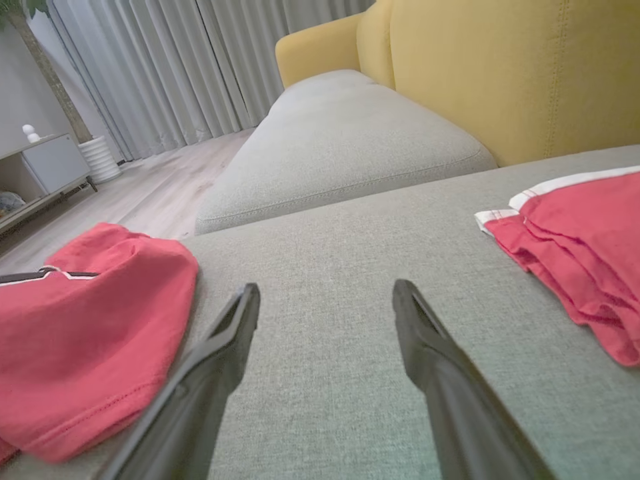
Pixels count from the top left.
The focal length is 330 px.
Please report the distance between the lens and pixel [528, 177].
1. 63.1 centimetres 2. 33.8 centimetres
2. 33.8 centimetres
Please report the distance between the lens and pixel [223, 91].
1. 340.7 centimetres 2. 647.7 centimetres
1. 340.7 centimetres
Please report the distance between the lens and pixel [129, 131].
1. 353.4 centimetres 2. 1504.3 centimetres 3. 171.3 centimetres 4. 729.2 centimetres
1. 353.4 centimetres
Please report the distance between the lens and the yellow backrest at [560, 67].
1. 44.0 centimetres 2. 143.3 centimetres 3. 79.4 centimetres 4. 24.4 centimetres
1. 44.0 centimetres
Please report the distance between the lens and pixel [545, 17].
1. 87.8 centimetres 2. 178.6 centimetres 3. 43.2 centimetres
3. 43.2 centimetres
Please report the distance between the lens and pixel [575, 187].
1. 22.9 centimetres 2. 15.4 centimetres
1. 22.9 centimetres
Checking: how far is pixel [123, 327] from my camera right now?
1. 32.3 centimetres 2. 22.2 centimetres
2. 22.2 centimetres
